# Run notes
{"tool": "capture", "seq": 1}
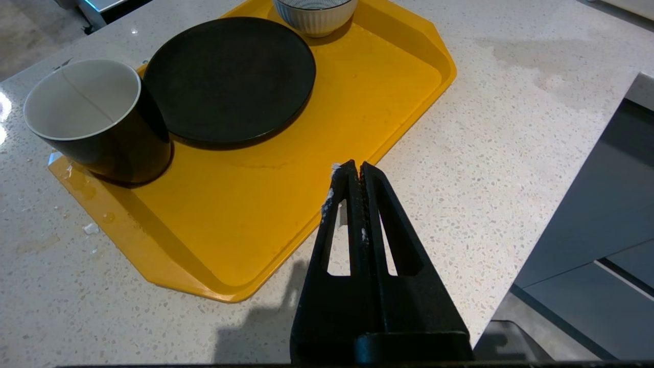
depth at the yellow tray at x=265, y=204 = 337 mm
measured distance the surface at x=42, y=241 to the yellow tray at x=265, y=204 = 216 mm
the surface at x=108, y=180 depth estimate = 324 mm
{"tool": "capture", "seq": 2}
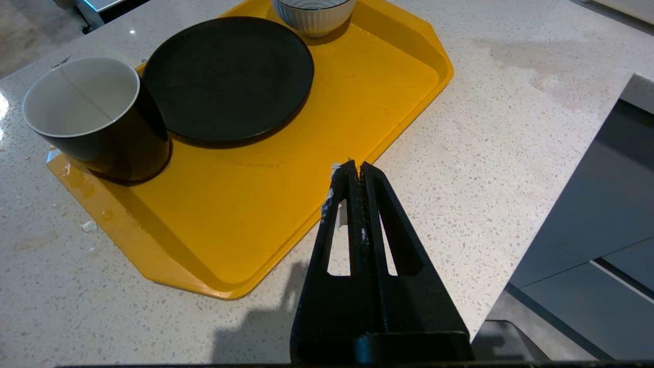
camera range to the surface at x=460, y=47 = 454 mm
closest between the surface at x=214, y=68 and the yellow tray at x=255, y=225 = the yellow tray at x=255, y=225
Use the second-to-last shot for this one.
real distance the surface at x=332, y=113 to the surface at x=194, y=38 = 208 mm
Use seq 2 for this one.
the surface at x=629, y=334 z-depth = 820 mm
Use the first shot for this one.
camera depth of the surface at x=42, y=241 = 317 mm
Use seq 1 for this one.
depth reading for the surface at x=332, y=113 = 392 mm
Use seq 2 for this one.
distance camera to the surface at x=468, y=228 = 330 mm
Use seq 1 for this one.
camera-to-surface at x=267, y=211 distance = 334 mm
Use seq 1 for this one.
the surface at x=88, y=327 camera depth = 282 mm
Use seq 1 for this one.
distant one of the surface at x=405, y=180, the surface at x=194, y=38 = the surface at x=194, y=38
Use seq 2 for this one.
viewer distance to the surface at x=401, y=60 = 438 mm
